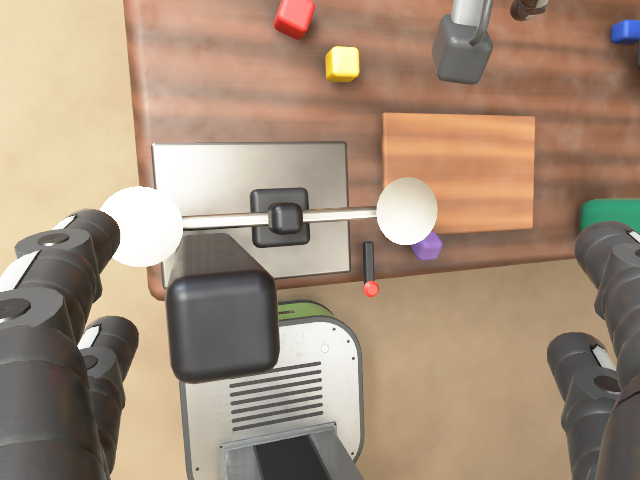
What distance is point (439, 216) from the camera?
21.55 inches

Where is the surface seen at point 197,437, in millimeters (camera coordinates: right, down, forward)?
(-291, 469, 1036)

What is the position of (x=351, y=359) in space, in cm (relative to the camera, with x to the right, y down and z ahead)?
(8.2, 31.0, 113.1)

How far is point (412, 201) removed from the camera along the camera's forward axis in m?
0.385

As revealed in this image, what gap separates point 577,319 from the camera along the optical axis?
5.448 ft

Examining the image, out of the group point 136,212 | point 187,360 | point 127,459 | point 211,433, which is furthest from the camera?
point 127,459

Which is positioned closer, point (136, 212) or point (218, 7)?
point (136, 212)

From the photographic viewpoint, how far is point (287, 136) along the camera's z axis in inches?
19.44

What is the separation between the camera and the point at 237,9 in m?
0.466

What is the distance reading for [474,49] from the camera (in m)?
0.165

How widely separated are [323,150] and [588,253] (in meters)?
0.410

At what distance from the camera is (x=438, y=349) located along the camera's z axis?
149.7 cm

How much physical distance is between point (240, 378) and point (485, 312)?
3.010ft

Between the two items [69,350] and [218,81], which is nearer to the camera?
[69,350]

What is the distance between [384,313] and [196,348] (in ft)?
4.085

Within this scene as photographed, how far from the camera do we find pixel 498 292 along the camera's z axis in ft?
5.071

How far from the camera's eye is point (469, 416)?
5.120 feet

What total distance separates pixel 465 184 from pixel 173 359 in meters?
0.438

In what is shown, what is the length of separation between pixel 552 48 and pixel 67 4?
112.2cm

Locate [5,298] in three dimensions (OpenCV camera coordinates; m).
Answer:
(-0.057, 0.011, 0.079)

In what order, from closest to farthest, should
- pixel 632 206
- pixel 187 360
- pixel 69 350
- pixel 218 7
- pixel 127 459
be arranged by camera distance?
pixel 69 350 < pixel 187 360 < pixel 218 7 < pixel 632 206 < pixel 127 459

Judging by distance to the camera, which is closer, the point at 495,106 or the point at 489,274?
the point at 495,106

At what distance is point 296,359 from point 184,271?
35.07 inches
